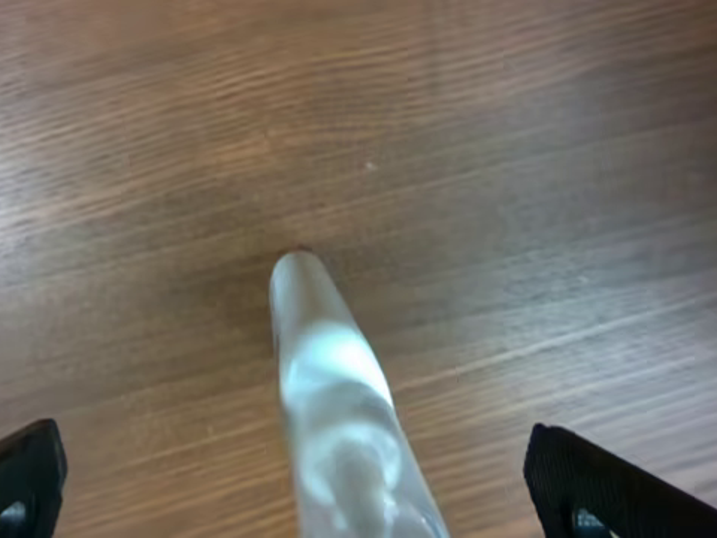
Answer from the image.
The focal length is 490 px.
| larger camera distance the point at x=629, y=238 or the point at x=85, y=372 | the point at x=629, y=238 |
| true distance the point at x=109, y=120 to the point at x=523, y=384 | 232 mm |
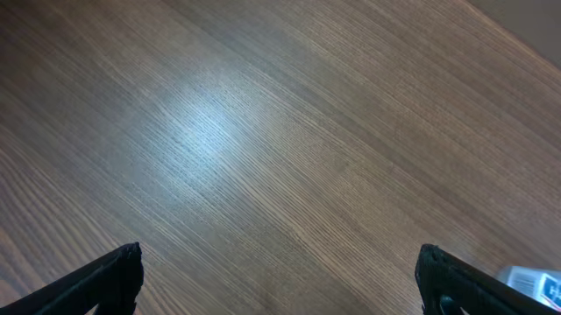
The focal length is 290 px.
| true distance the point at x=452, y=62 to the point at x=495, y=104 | 73 mm |
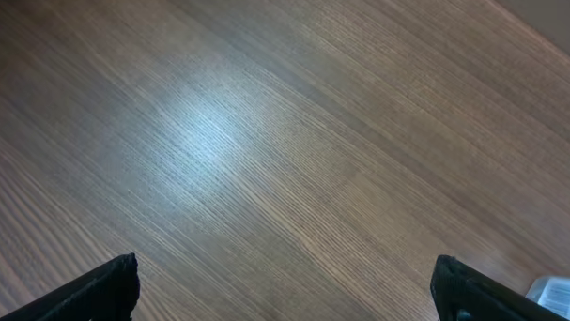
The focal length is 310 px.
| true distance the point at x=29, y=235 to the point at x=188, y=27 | 265 mm |
